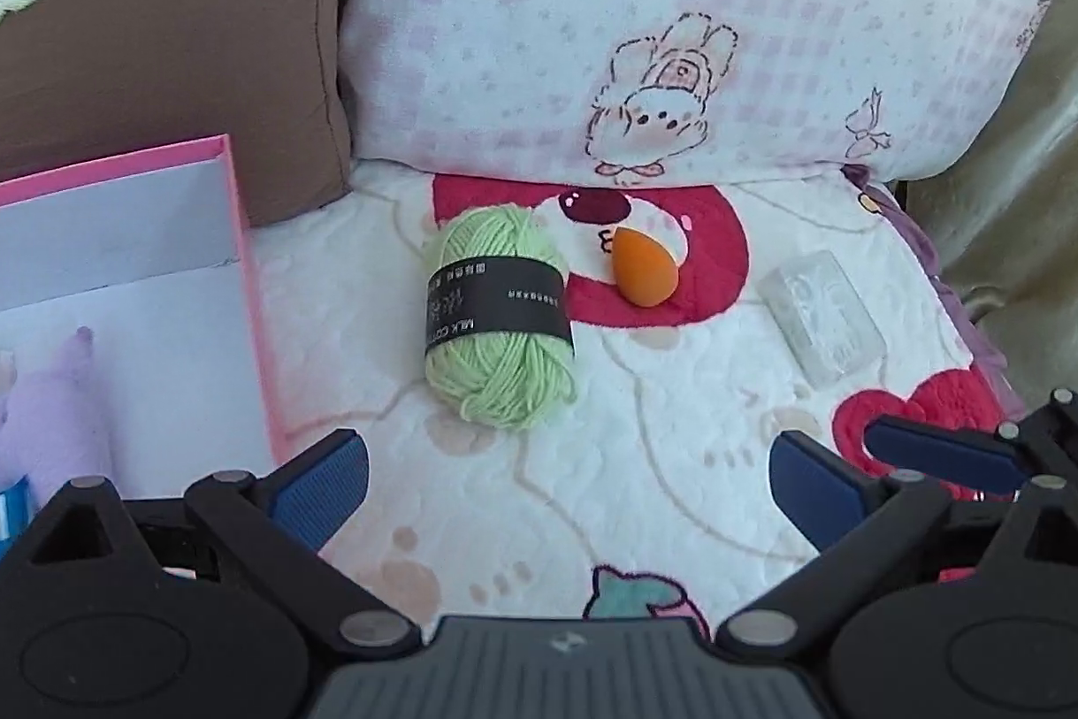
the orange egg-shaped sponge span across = 4.1cm
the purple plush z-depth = 23.8cm
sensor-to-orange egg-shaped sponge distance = 41.1cm
